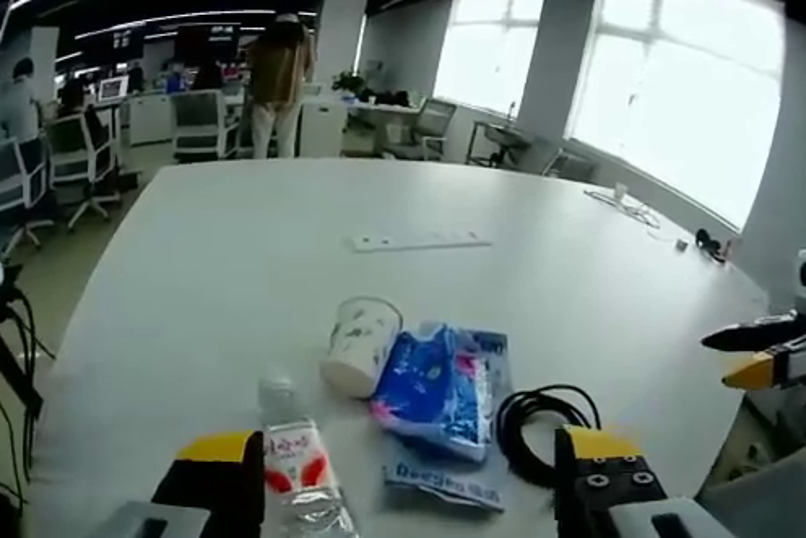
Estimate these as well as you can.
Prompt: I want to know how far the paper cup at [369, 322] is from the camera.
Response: Roughly 0.308 m from the viewpoint.

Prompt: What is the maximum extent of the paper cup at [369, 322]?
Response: Roughly 0.095 m at its longest.

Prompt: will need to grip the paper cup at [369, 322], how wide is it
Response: Close to 0.053 m.

